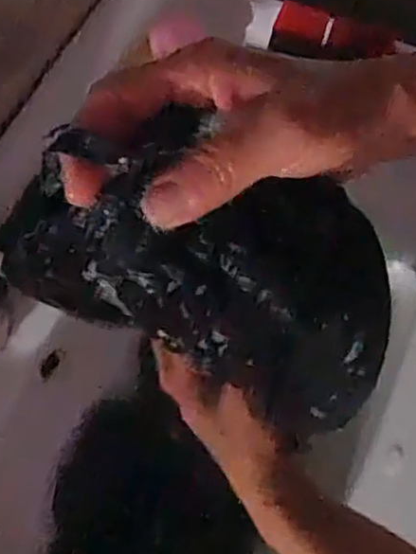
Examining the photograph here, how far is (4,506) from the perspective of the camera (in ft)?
1.976

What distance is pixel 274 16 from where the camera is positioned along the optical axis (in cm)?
64.4

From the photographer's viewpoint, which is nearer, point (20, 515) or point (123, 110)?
point (123, 110)

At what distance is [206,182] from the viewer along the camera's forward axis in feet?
0.871

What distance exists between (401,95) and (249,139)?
0.076m

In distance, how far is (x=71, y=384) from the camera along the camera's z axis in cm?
63.7

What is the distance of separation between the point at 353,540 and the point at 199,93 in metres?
0.284

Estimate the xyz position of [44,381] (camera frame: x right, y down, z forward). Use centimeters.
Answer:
(-13.8, 8.6, 62.3)

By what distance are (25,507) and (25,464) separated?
0.033 m

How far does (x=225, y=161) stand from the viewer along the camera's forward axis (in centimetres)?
26.6

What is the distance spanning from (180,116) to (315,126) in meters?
0.054

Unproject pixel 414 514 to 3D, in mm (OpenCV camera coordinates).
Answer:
(145, 162, 478)

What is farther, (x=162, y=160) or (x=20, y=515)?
(x=20, y=515)

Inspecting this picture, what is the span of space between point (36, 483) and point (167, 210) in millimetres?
424

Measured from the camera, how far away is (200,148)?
0.265 metres

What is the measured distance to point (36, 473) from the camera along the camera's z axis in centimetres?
62.0

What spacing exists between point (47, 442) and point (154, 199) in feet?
1.374

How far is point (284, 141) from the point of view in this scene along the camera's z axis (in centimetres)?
26.5

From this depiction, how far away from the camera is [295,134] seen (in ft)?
0.867

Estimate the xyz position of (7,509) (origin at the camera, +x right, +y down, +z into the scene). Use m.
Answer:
(-0.159, 0.184, 0.603)
